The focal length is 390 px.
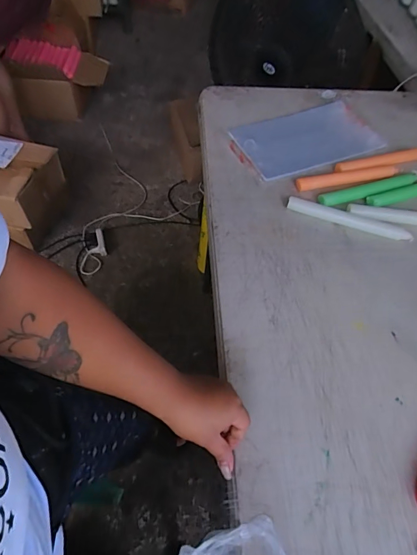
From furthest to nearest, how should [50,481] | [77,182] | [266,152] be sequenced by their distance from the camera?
[77,182] > [266,152] > [50,481]

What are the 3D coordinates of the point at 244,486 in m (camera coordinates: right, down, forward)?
(0.039, 0.228, 0.426)

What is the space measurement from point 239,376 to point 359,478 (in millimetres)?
174

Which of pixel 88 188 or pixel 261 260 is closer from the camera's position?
pixel 261 260

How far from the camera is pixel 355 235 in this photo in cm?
63.8

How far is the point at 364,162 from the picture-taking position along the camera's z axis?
28.25 inches

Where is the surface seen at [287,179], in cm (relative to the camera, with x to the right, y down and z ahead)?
(14.1, -17.4, 69.9)

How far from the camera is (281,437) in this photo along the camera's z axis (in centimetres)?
45.8

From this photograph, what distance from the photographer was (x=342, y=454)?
45.1 centimetres

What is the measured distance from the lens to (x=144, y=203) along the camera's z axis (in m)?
1.690

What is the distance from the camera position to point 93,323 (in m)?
0.337

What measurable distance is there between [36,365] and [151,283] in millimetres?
1120

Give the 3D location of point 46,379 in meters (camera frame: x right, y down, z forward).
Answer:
(-0.146, 0.092, 0.354)

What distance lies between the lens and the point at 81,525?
3.154ft

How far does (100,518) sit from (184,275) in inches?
31.70

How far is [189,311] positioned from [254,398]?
94.4 cm

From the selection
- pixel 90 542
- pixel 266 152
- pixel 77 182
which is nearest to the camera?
pixel 266 152

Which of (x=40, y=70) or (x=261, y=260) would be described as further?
(x=40, y=70)

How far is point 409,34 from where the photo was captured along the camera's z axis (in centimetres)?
108.9

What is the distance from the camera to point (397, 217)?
2.161 feet

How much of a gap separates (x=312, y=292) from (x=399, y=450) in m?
0.227

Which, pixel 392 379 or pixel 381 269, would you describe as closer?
pixel 392 379

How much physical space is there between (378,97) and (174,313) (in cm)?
90.9
